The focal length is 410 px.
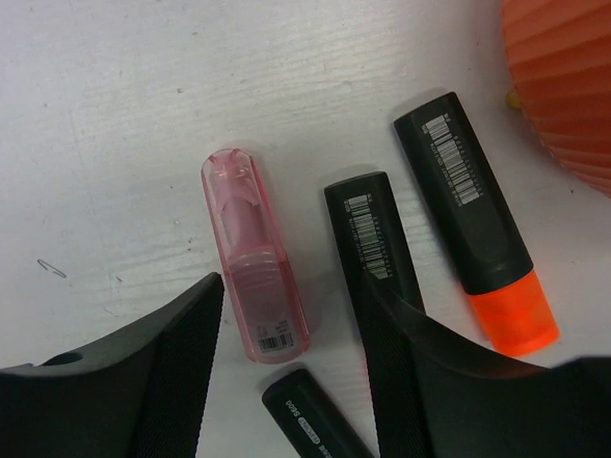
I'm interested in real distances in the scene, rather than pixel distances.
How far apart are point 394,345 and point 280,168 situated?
8.4 centimetres

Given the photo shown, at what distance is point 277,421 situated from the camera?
0.169m

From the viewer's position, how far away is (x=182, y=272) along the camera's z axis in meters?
0.164

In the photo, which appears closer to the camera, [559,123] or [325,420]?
[559,123]

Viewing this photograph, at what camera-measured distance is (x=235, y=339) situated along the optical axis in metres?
0.171

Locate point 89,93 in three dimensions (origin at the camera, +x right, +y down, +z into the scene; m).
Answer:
(-0.079, -0.050, 0.149)

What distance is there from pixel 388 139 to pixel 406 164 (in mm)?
12

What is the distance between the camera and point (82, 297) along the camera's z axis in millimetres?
166

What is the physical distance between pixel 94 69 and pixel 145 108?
0.023 metres

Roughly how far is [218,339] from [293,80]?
108 mm

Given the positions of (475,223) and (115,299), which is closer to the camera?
(475,223)

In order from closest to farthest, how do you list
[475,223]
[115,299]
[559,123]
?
[559,123], [475,223], [115,299]

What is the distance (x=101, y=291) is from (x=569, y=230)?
19.2cm

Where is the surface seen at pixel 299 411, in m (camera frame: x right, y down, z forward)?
(-0.002, 0.076, 0.166)

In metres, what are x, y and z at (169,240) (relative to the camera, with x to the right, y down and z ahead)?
(-0.054, 0.005, 0.161)

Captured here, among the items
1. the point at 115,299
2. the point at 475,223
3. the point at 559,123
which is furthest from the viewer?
the point at 115,299

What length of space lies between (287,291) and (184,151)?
0.066 metres

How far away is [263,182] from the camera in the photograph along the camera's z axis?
0.156m

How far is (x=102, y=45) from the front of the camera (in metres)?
0.146

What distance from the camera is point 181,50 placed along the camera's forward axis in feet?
0.479

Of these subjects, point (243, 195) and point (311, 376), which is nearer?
point (243, 195)

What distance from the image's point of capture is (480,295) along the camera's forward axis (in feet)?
0.504

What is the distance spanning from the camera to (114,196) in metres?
0.157
